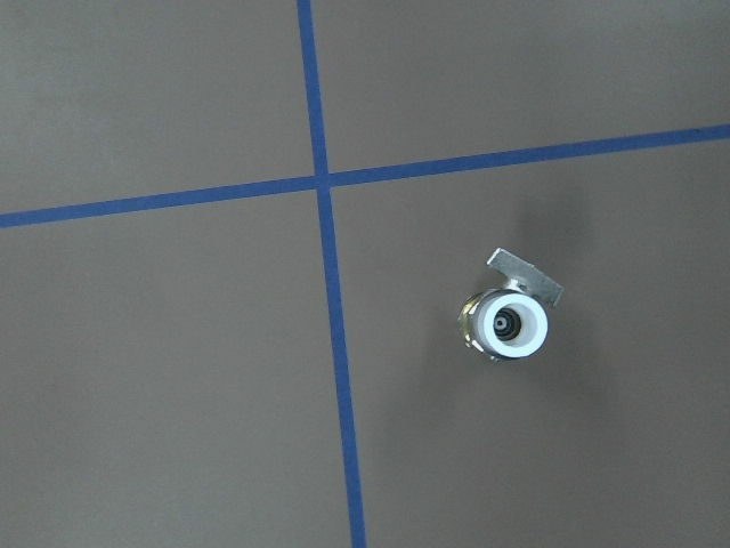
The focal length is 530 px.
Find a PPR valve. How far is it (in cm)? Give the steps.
Location: (503, 322)
Endpoints: (478, 294), (547, 330)
Span in the image = sqrt((547 - 478)^2 + (330 - 294)^2) = 78 px
Actual span ≈ 4.1 cm
Distance = focal length * actual span / span in the image = 530 * 4.1 / 78 = 27.9 cm
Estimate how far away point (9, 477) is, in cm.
38.0
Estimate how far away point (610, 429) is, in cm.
36.8
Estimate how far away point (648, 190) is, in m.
0.375
